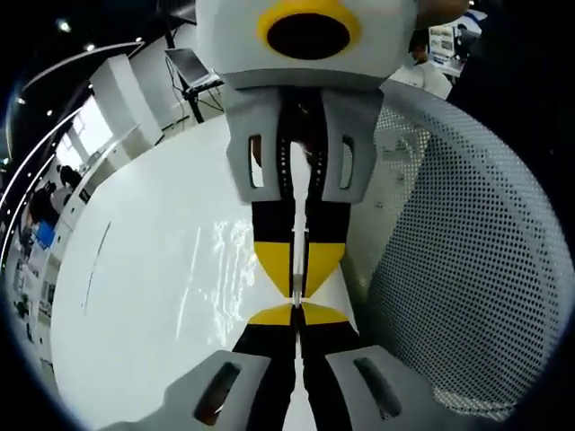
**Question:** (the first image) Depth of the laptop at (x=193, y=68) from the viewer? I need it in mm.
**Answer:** 616 mm

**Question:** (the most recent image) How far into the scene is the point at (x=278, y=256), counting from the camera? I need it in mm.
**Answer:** 113 mm

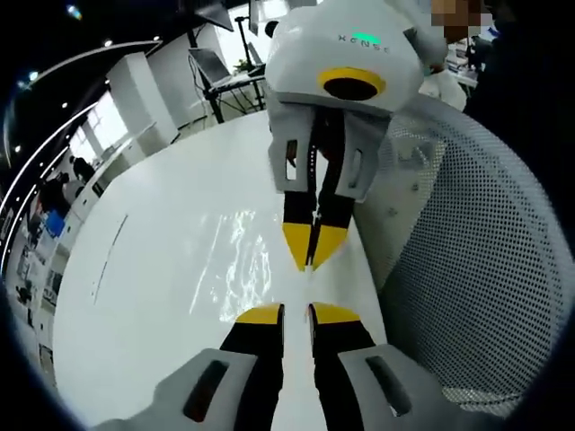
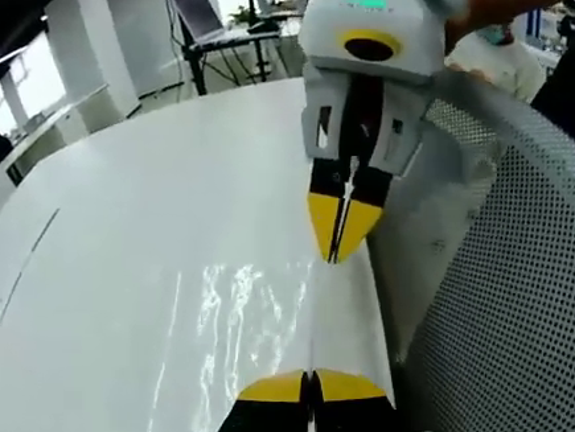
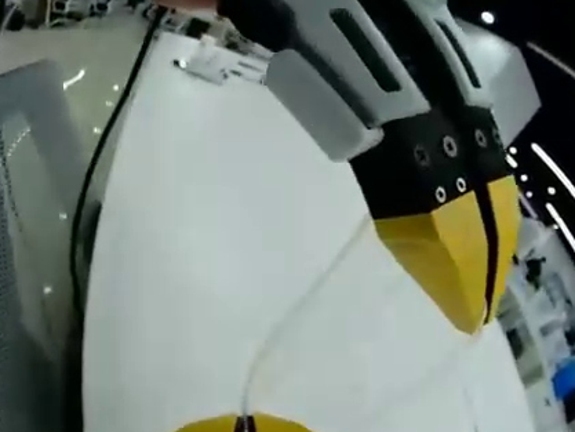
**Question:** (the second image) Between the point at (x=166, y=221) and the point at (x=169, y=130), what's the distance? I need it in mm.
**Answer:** 4622 mm

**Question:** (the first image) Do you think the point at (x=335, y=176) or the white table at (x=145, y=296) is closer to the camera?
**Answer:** the point at (x=335, y=176)

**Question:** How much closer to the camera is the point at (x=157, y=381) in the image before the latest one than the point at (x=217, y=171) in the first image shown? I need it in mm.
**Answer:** 177 mm

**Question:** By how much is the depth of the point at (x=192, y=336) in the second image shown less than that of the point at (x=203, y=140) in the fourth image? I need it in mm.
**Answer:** 282 mm

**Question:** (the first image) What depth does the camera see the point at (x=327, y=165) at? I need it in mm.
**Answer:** 94 mm

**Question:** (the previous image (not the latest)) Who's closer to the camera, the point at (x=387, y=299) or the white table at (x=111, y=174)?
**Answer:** the point at (x=387, y=299)

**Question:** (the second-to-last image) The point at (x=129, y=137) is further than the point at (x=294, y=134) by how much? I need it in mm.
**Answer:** 184 mm

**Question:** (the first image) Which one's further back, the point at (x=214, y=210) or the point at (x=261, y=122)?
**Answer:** the point at (x=214, y=210)

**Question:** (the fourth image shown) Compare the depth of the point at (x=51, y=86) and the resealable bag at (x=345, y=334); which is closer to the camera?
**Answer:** the point at (x=51, y=86)

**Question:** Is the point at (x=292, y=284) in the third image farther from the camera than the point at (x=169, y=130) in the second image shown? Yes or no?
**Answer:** no

